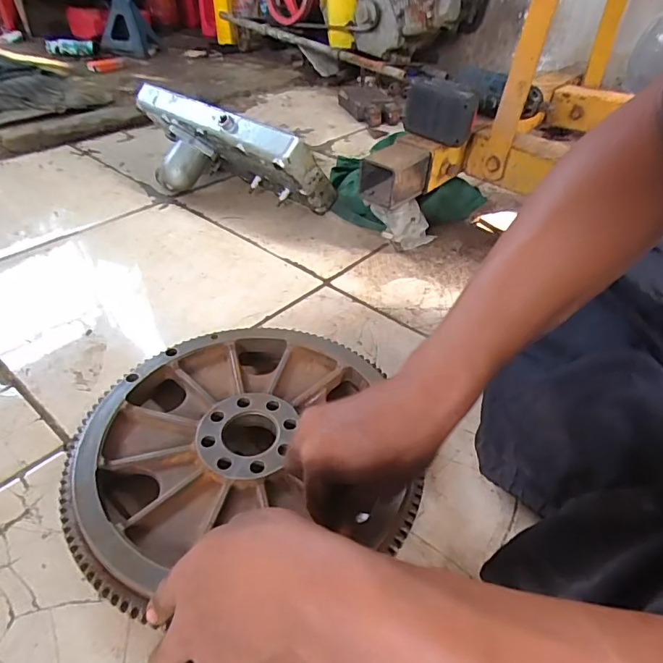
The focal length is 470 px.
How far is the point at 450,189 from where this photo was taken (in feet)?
2.66

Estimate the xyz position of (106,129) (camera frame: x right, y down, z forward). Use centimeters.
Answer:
(-52.6, -47.3, 109.9)

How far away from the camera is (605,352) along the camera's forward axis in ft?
1.25

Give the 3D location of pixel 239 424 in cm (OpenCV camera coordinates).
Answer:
(-9.1, 9.2, 46.7)

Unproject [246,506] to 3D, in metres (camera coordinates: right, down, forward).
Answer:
(-0.071, 0.147, 0.395)

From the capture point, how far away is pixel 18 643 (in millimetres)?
342

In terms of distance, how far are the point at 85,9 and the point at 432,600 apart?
2041mm

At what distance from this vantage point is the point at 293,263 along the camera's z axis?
764 mm

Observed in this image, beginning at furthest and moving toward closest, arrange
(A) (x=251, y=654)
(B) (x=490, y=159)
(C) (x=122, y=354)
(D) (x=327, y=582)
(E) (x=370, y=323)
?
(B) (x=490, y=159) > (E) (x=370, y=323) > (C) (x=122, y=354) > (A) (x=251, y=654) > (D) (x=327, y=582)

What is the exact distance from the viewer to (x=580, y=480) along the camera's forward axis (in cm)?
37.5

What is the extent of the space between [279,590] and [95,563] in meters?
0.21

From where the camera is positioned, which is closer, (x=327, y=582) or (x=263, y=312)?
(x=327, y=582)

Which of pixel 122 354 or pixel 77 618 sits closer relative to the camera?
pixel 77 618

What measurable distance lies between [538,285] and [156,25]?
200.0 centimetres

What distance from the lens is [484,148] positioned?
785mm

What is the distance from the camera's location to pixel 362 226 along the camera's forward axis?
0.87m

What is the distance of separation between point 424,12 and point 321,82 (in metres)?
0.40

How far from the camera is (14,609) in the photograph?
35.9 centimetres

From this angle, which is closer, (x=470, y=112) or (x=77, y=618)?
(x=77, y=618)

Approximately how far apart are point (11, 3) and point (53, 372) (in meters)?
1.73

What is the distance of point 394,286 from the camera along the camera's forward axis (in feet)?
2.39

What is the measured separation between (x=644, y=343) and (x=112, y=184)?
36.68 inches

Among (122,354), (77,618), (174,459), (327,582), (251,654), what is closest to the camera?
(327,582)
